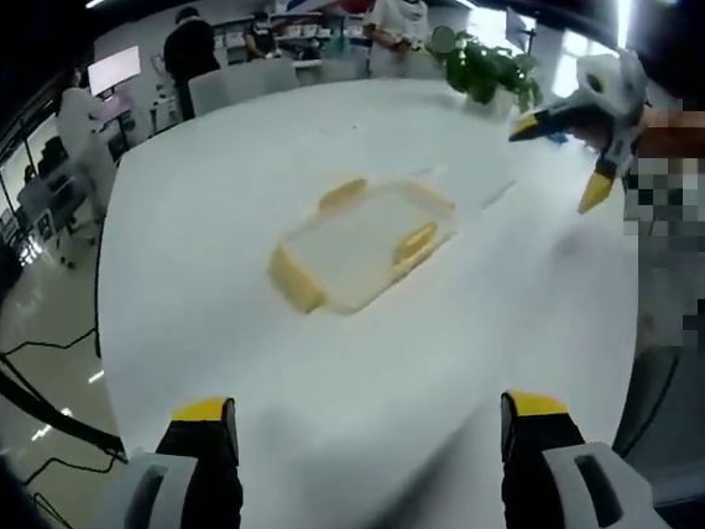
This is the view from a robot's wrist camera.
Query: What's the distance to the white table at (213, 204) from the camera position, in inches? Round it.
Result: 12
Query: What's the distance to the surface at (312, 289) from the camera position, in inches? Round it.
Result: 8
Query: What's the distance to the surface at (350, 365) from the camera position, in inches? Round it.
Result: 7
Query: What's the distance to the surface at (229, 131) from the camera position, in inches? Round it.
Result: 20
